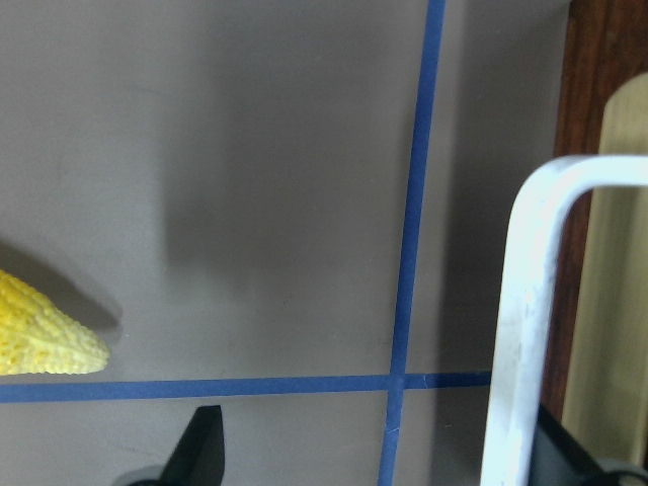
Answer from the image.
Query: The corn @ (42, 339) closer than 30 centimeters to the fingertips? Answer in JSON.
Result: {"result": true}
